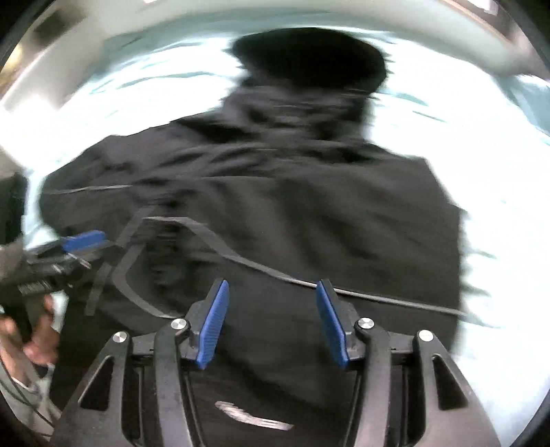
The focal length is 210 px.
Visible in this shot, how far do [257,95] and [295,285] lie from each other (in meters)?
0.250

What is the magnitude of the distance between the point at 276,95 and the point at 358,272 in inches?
9.68

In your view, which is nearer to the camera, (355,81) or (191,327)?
(191,327)

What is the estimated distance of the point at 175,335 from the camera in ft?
0.219

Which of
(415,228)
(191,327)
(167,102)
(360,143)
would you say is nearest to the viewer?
(191,327)

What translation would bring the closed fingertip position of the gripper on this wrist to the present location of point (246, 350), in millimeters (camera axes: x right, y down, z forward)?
(-26, 79, 44)

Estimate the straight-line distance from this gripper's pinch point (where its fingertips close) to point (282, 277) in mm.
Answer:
70

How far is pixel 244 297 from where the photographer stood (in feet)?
0.636

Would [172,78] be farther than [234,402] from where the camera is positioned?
Yes

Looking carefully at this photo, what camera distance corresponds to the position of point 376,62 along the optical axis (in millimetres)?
213

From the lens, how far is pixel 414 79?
0.922 feet

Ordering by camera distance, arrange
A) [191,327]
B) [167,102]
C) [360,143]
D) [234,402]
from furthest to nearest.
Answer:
[167,102]
[360,143]
[234,402]
[191,327]

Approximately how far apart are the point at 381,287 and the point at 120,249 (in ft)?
1.003

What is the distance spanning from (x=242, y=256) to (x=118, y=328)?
18.5 cm

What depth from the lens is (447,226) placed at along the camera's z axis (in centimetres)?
18.8

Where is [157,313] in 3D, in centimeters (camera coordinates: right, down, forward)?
(-12.6, 9.4, 19.0)

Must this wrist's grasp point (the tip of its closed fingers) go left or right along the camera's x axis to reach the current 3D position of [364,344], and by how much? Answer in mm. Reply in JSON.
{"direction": "right", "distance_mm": 34}

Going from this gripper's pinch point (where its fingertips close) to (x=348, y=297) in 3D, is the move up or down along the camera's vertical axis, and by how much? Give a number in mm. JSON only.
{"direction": "down", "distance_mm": 30}

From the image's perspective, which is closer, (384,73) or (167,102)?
(384,73)

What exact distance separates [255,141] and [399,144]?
0.678 ft

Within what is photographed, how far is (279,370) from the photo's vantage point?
162 millimetres

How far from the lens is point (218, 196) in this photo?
23.1 centimetres

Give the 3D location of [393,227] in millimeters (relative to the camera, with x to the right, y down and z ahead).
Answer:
(128, 0, 200)

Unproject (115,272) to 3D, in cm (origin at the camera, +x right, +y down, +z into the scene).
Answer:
(-20.0, 5.7, 20.7)

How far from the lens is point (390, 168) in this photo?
225 millimetres

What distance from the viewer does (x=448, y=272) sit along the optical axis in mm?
166

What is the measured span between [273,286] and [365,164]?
17.6cm
